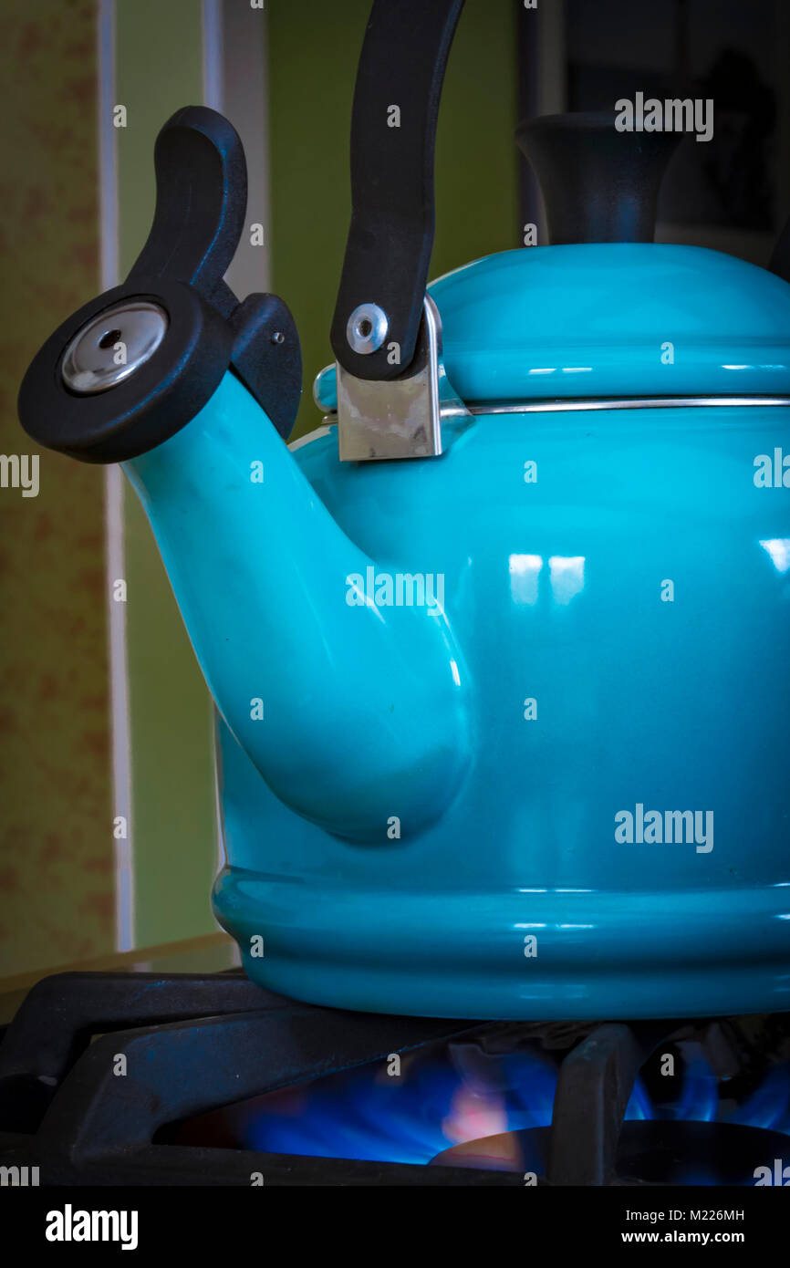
**How broad is the black spout lever in mm? Digits only.**
47

**Estimate the actual length of the black spout lever. Answer in mm. Digits only.**
78

**Guess how far the black spout lever is from the lens. Answer in mm. Digits only.**
473

**Estimate the distance that separates the metal handle bracket seen at (402, 405) and the kettle spout seen at (302, 631). Answer in mm. Digits only.**
61

